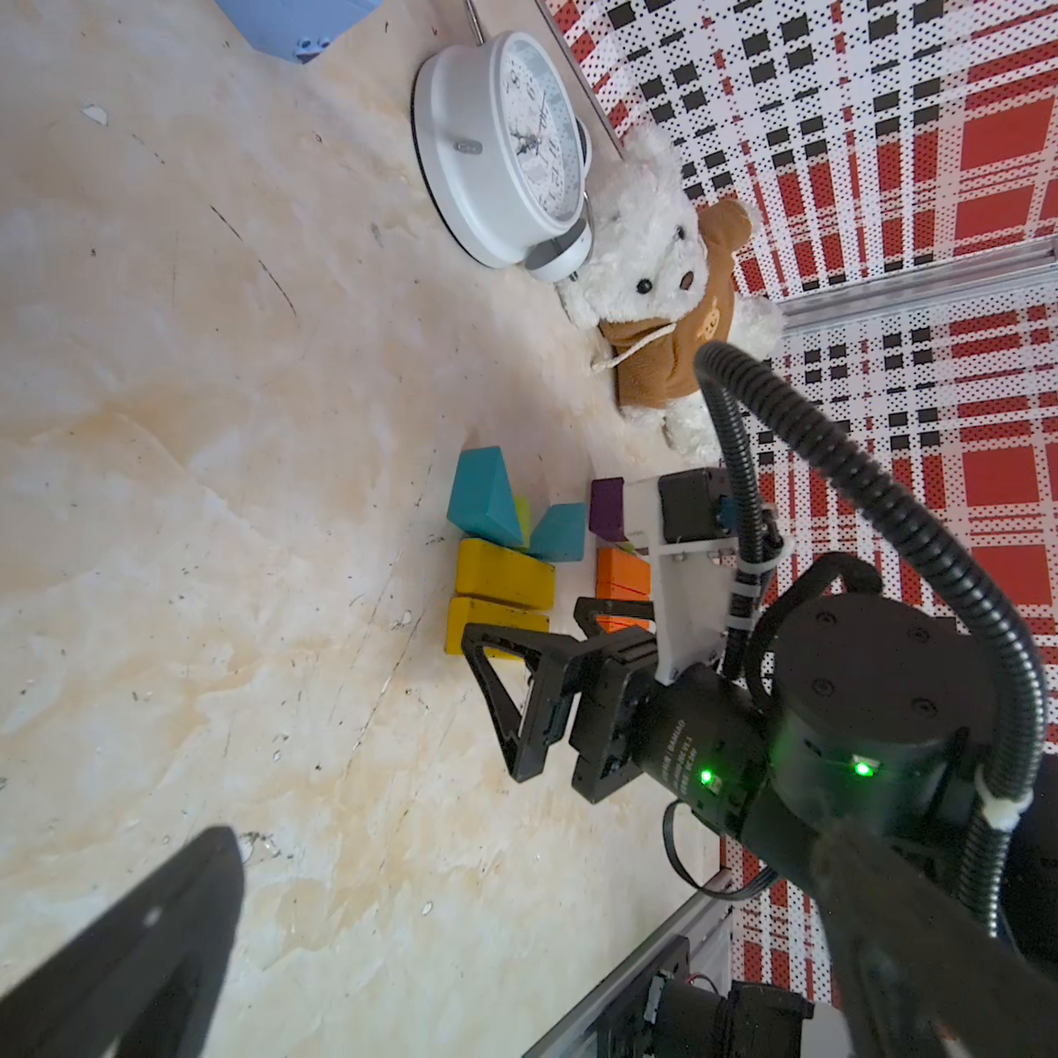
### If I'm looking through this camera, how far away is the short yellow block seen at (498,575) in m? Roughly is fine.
0.36

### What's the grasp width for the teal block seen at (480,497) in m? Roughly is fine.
0.04

